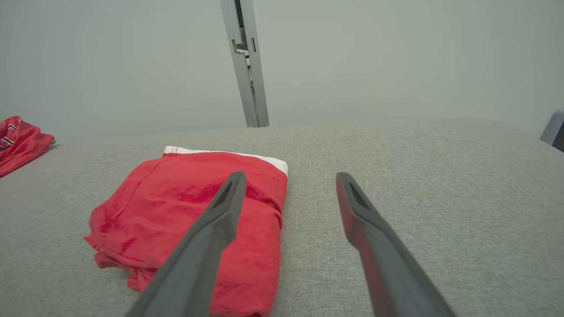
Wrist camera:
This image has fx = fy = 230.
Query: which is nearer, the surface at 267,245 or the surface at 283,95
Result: The surface at 267,245.
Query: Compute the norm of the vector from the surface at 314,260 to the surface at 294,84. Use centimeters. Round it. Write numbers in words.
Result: Fifty-eight centimetres.
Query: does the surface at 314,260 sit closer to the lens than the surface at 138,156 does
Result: Yes.
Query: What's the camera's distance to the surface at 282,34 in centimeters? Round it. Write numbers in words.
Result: Sixty-two centimetres.
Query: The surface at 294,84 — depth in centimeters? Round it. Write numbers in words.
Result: Sixty-nine centimetres.
